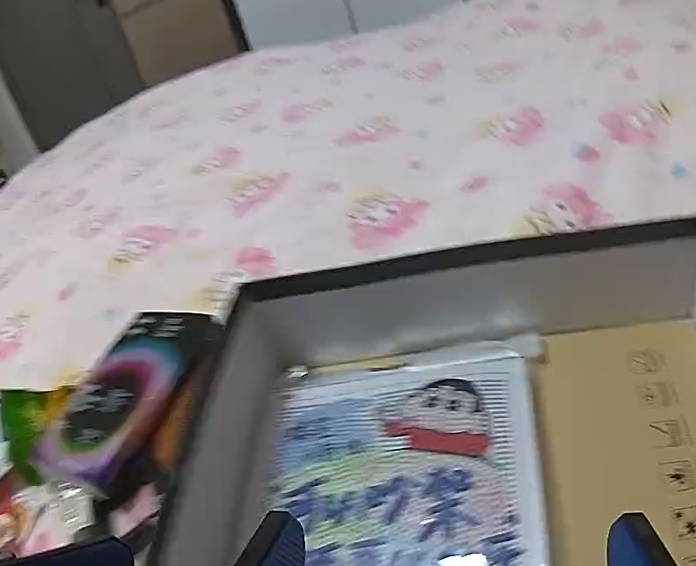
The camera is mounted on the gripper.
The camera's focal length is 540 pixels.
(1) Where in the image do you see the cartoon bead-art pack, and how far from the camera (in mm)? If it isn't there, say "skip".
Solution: (407,480), 281 millimeters
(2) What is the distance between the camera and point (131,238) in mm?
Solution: 695 millimeters.
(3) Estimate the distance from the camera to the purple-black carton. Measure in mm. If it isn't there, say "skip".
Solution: 413 millimeters.
